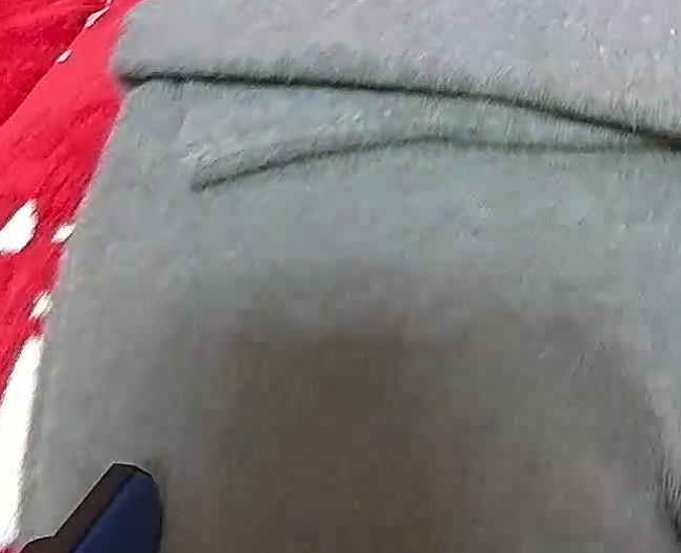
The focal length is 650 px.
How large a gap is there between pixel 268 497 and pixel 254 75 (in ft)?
0.370

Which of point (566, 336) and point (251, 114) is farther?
point (251, 114)

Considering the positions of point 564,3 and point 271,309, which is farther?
point 564,3

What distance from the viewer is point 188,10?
0.196 meters

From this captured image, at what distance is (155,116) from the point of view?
178mm

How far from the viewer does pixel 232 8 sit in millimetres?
196

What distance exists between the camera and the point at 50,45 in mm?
325

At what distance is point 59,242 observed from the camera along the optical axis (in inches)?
6.68

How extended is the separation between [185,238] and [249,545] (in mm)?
74

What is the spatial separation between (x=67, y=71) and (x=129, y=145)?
13.0 cm

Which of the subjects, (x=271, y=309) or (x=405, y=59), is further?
(x=405, y=59)

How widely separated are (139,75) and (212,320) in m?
0.095

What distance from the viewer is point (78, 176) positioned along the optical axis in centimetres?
19.0

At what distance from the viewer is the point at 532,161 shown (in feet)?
0.502

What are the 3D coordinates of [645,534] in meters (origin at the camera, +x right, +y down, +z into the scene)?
(0.052, 0.046, 0.098)

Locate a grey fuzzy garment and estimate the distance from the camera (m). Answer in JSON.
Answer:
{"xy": [524, 222], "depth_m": 0.142}

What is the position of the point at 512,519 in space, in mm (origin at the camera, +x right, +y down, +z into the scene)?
(29, 42, 104)

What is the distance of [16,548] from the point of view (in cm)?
11.5
